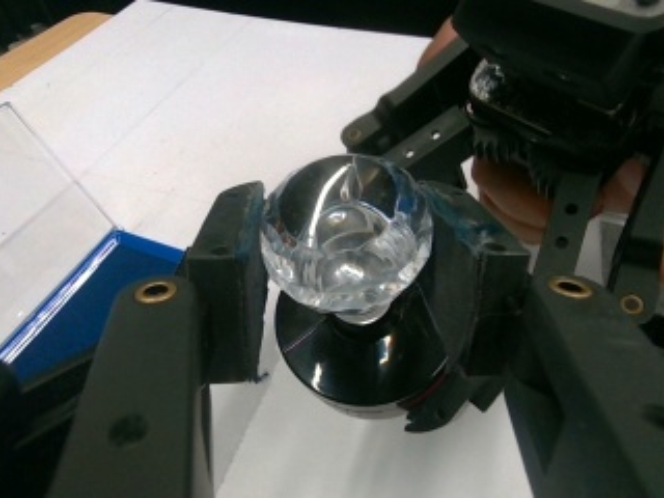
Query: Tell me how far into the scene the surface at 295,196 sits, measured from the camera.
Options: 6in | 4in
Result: 4in
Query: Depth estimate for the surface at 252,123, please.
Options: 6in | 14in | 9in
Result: 14in
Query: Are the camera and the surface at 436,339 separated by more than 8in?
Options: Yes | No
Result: No
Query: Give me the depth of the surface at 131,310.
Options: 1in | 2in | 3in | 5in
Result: 3in
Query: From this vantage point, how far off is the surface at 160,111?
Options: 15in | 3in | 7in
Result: 15in
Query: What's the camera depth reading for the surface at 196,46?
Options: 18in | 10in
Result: 18in
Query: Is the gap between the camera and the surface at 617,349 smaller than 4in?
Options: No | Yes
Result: Yes
